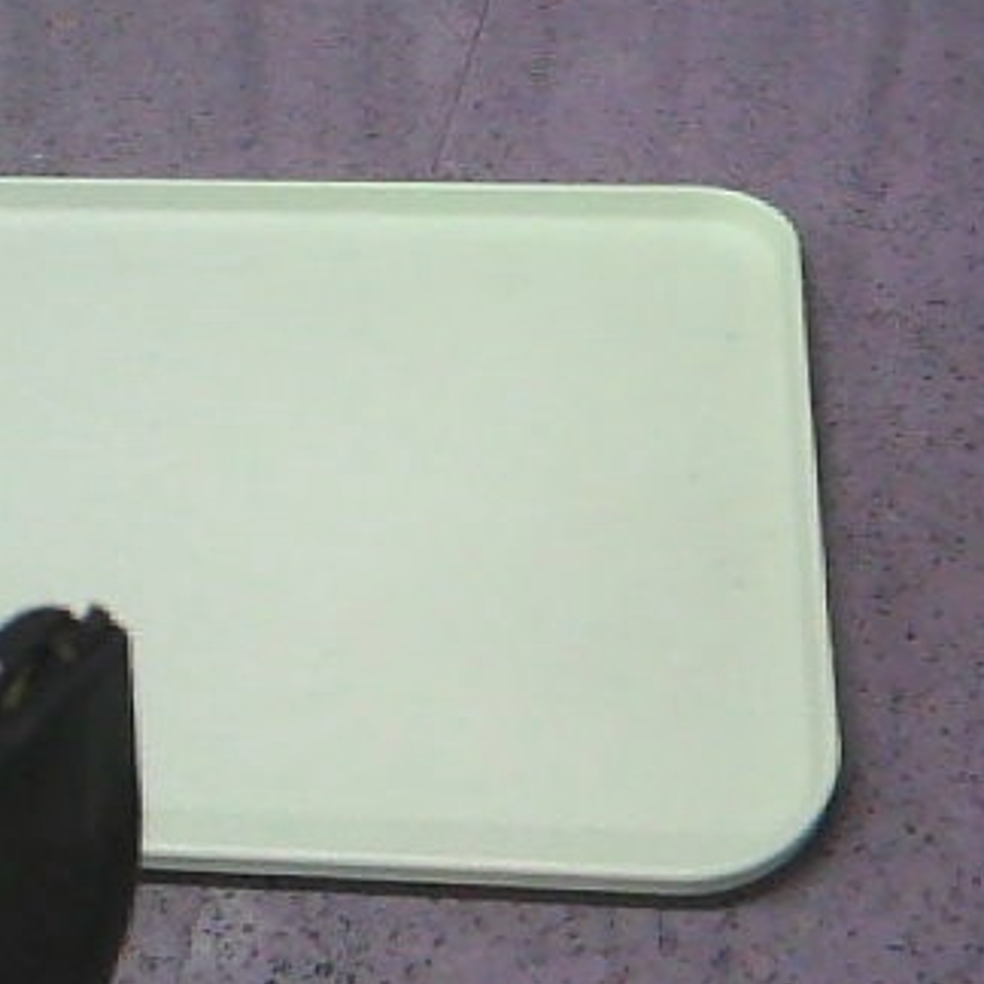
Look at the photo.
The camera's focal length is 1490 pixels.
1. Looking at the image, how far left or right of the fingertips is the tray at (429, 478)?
Left by 0.044 meters
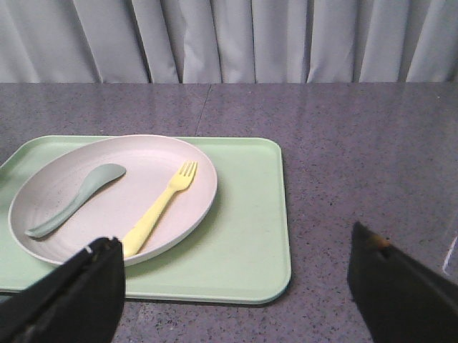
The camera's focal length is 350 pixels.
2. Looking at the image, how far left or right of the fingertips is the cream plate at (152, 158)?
Left by 0.109 meters
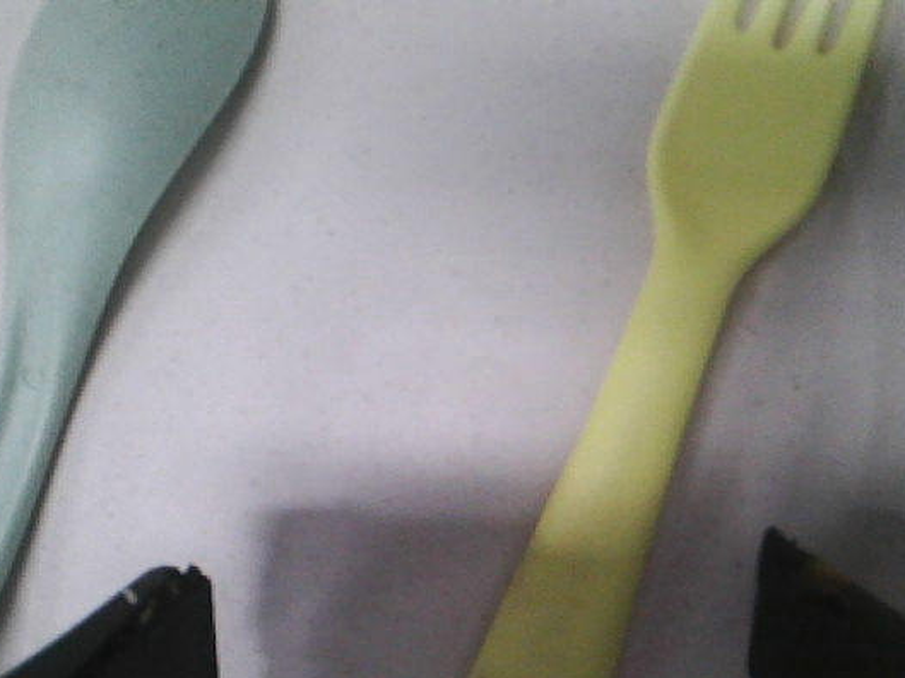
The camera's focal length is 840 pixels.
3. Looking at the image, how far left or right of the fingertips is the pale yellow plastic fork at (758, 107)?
Right by 0.040 meters
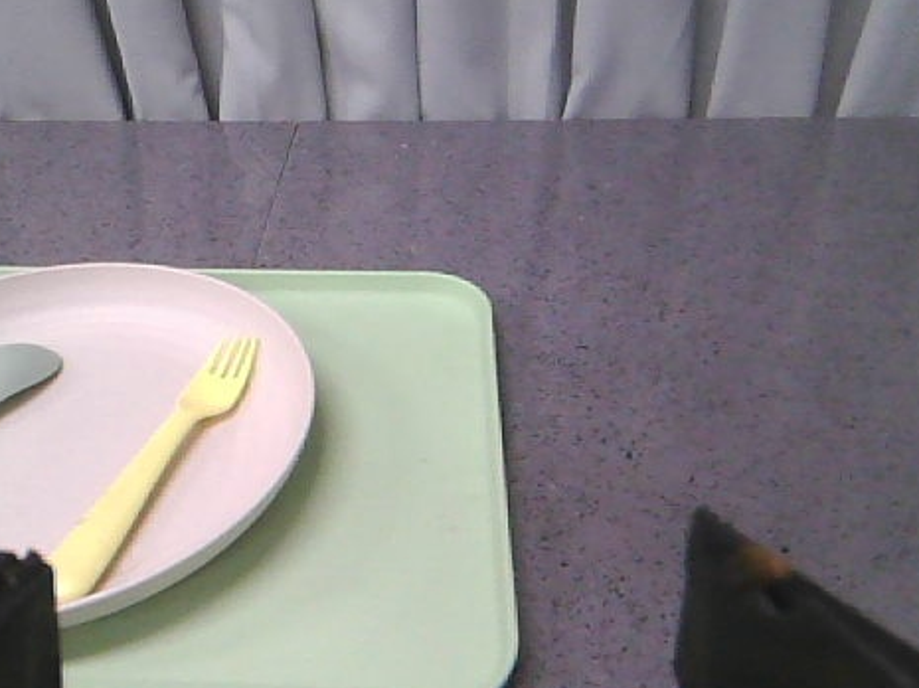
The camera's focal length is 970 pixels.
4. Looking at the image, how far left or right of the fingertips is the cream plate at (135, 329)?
Left by 0.109 meters
